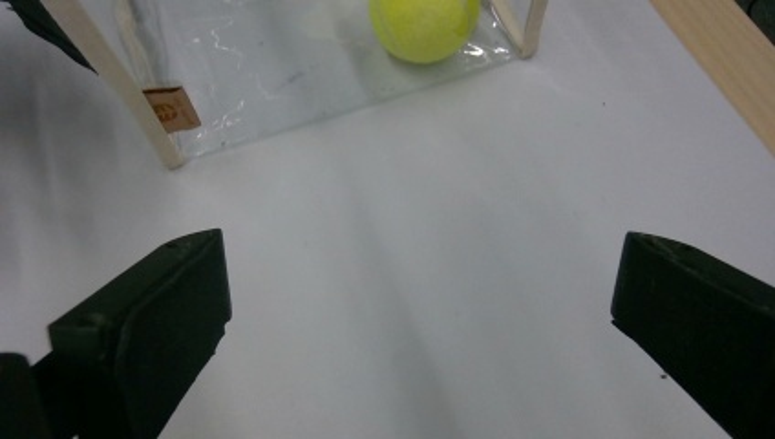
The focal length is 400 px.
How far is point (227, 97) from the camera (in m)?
0.252
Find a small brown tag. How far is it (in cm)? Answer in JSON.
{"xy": [170, 110], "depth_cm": 19.6}
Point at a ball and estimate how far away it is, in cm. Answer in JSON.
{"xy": [421, 28], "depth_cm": 22.4}
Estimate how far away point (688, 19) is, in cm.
32.2
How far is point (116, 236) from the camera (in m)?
0.217
